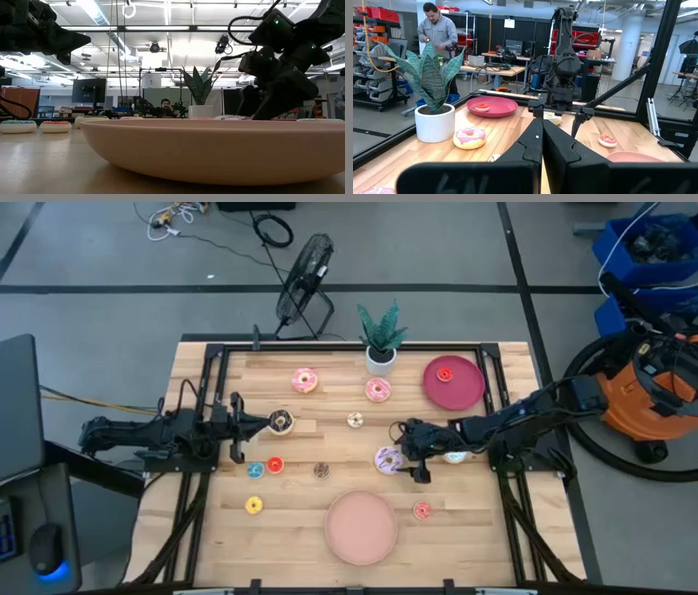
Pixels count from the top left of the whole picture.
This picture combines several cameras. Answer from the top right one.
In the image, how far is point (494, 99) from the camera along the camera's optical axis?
2.540 feet

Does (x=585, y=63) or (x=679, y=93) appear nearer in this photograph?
(x=585, y=63)

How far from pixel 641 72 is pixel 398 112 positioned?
315.0 cm

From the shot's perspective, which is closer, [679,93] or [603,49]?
[603,49]

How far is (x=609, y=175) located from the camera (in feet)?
0.115

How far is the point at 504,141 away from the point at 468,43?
387.1 cm

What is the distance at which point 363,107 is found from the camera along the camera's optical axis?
9.026 ft

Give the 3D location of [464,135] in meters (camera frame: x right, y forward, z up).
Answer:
(-0.154, 0.443, -0.097)

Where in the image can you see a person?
(437,30)

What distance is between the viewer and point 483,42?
13.586ft

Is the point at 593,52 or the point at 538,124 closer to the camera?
the point at 538,124

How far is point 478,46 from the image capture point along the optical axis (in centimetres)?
416.5

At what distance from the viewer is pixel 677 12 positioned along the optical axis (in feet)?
1.991

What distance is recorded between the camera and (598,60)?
3232 mm

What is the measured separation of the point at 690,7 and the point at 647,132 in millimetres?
5382

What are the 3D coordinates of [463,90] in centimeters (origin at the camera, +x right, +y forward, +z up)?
(-114.3, 327.7, 12.2)

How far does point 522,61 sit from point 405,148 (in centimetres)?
354.4

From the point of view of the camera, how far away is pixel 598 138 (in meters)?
0.555
